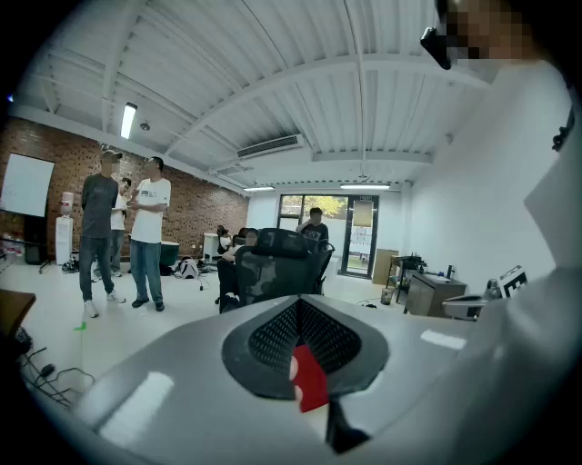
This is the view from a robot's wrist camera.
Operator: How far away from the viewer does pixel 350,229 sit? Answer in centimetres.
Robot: 402 cm
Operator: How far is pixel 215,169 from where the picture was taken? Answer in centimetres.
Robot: 335 cm
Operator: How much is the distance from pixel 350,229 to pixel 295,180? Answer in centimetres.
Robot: 237 cm
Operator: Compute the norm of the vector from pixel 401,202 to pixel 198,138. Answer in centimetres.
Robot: 530 cm
